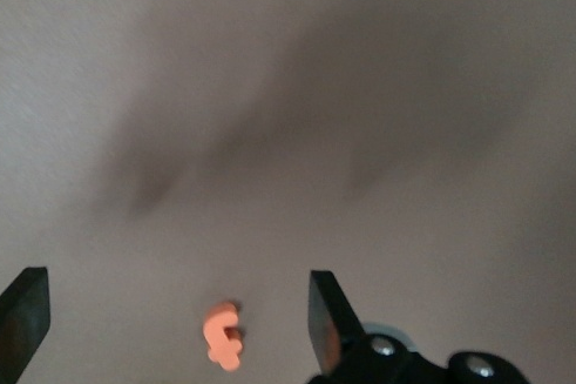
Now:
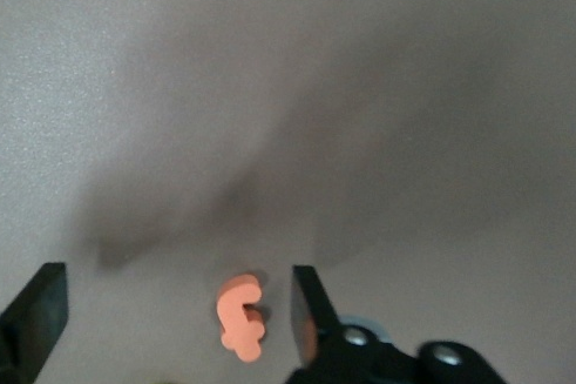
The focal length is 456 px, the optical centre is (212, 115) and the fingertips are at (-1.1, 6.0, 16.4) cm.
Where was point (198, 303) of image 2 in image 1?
[188, 326]
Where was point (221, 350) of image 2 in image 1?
[208, 362]
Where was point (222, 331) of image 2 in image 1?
[208, 348]
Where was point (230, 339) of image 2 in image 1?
[215, 354]
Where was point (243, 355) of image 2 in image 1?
[225, 365]
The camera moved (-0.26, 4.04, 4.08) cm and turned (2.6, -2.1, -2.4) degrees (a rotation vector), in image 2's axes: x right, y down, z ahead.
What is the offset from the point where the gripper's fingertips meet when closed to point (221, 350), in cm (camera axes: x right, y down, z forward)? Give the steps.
Match in image 1: (208, 362)
Lens distortion: small
Corrected for the turn = (208, 362) rotated by (-2.6, 2.1, 2.4) degrees = (214, 389)
Disparity in y = 389 - 350 = 39 px
Pixels from centre = 389 - 115 = 274 px
Depth = (focal length × move down - pixels from centre × move ahead) / disparity = (456 × 4.04 - 274 × 4.08) / 39 = (1842.24 - 1117.92) / 39 = 724.32 / 39 = 18.6 cm
Right of the camera = (x - centre x) × depth / focal length = (221 - 212) × 18.6 / 456 = 0.4 cm
Down from the camera = (y - centre y) × depth / focal length = (350 - 115) × 18.6 / 456 = 9.6 cm
Offset = (right, down, depth) - fingertips = (0.4, 9.6, 18.6) - (-1.1, 6.0, 16.4) = (1.5, 3.6, 2.2) cm
Between the fingers? no
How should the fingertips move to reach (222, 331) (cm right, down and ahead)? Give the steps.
Match in image 1: (208, 348)
Lens distortion: small
Corrected for the turn = (208, 348) rotated by (-2.6, 2.1, 2.4) degrees = (214, 375)
Disparity in y = 375 - 331 = 44 px
Pixels from centre = 375 - 115 = 260 px
Depth = (focal length × move down - pixels from centre × move ahead) / disparity = (456 × 4.04 - 260 × 4.08) / 44 = (1842.24 - 1060.8) / 44 = 781.44 / 44 = 17.8 cm
Right of the camera = (x - centre x) × depth / focal length = (222 - 212) × 17.8 / 456 = 0.4 cm
Down from the camera = (y - centre y) × depth / focal length = (331 - 115) × 17.8 / 456 = 8.4 cm
Offset = (right, down, depth) - fingertips = (0.4, 8.4, 17.8) - (-1.1, 6.0, 16.4) = (1.5, 2.4, 1.4) cm
Between the fingers? no
